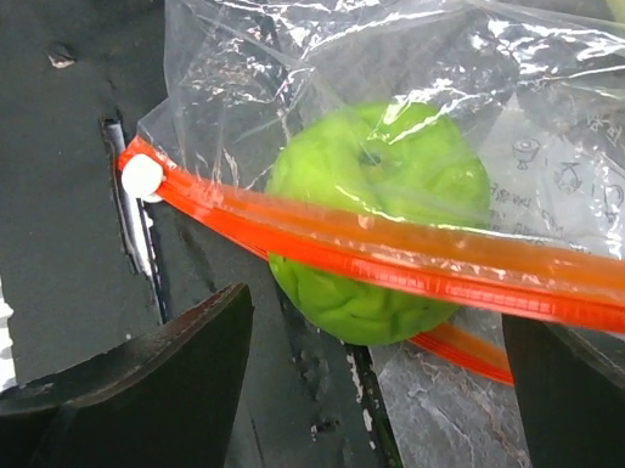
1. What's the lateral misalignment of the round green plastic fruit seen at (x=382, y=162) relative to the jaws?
Right: 0.2 cm.
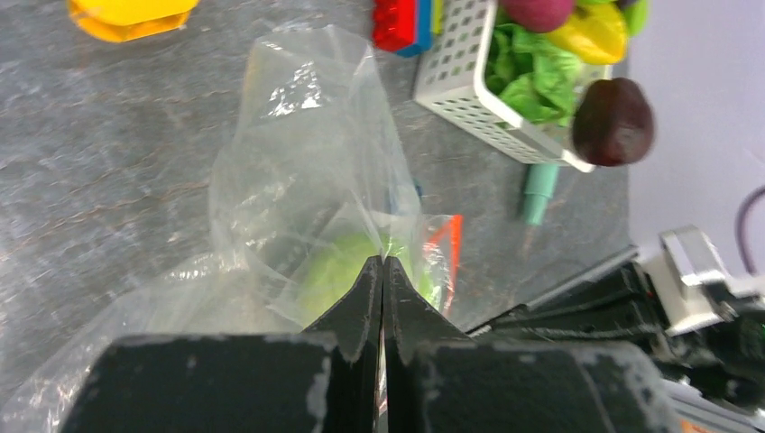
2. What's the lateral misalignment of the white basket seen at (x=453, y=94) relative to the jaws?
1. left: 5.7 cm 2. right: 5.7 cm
2
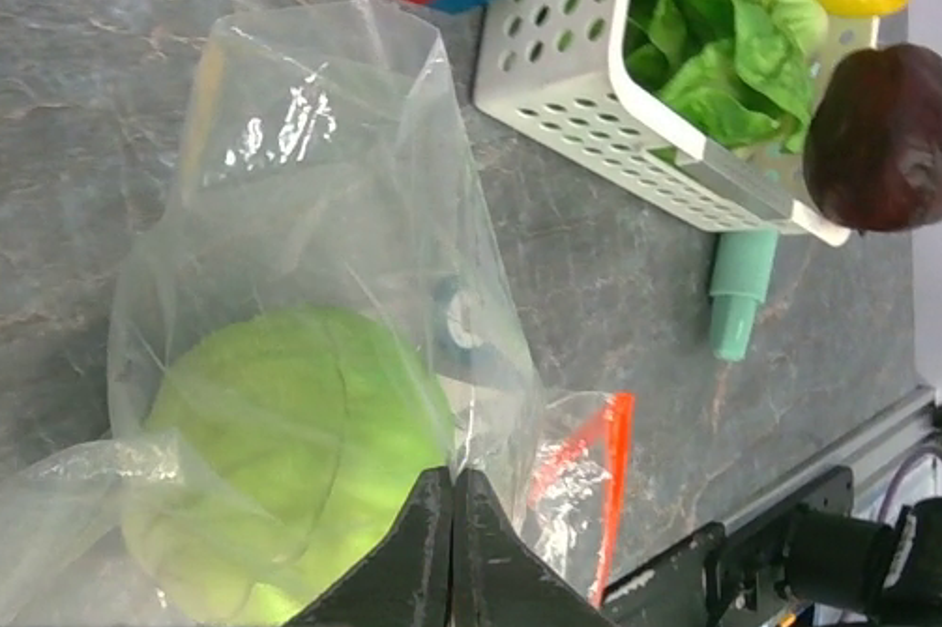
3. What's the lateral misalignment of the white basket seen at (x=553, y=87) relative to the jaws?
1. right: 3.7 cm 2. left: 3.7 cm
1
